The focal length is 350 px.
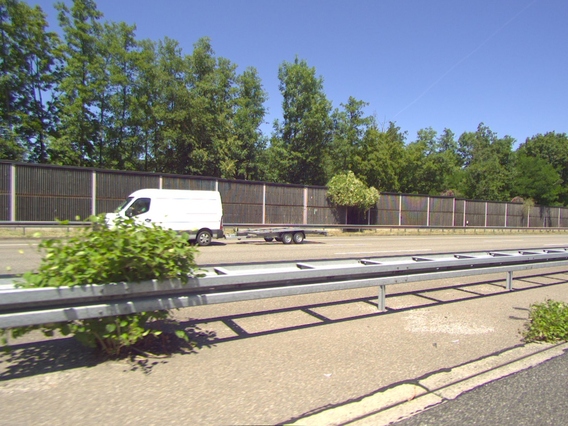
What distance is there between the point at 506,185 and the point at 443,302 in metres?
58.8

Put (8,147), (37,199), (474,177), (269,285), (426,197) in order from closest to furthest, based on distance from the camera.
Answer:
(269,285) → (37,199) → (8,147) → (426,197) → (474,177)

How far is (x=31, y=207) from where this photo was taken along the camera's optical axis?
1898 centimetres

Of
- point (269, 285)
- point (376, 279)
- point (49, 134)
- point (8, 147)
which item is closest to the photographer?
point (269, 285)

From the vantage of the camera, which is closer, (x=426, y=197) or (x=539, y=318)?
(x=539, y=318)

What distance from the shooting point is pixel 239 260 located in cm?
479

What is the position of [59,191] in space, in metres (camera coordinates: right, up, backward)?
(-13.08, 1.22, -19.74)

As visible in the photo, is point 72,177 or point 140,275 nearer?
point 140,275

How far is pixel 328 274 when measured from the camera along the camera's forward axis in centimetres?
467

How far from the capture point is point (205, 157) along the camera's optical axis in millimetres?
25610

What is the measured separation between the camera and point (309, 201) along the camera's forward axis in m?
29.8

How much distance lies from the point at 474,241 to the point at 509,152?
40210 mm

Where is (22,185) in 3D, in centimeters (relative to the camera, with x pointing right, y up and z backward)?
(-1458, 149, -1877)

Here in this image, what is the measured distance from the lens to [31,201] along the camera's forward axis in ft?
62.4

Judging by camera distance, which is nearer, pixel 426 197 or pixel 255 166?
pixel 255 166

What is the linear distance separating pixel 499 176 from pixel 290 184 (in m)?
41.2

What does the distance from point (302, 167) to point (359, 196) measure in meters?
5.62

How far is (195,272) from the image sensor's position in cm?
357

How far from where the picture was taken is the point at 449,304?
6.04 meters

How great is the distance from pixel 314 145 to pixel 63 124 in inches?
802

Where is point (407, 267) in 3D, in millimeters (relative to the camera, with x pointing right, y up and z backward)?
(1877, -802, -5461)

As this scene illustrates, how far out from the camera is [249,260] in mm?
4847

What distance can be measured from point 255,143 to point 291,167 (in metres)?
4.01
